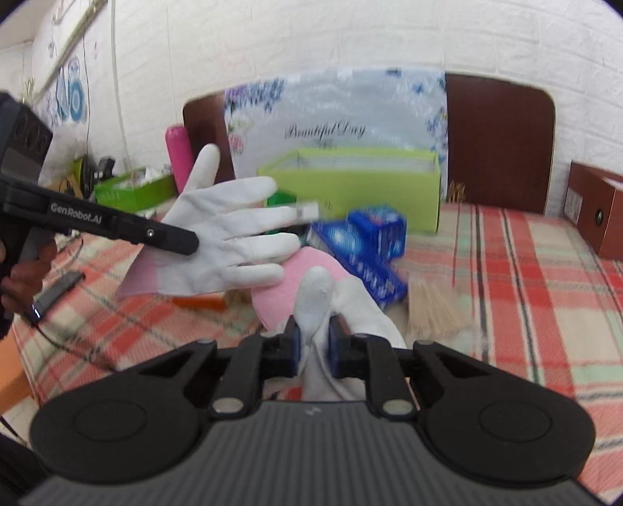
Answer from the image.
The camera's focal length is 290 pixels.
Question: Is the camera closer to the spot at pixel (180,67) than to the spot at pixel (385,12)? Return a boolean.
Answer: False

Question: Next: the spot at pixel (326,148) or the spot at pixel (219,273), which is closer to the camera?
Answer: The spot at pixel (219,273).

Question: Depth reading at the spot at pixel (129,140), in cm?
Answer: 83.4 centimeters.

Question: What's the distance to the spot at pixel (158,305) from the camera position, in cm?
Answer: 30.7 centimeters.

Question: depth of the spot at pixel (537,261)
Measure in cm.
Answer: 29.9 centimeters.

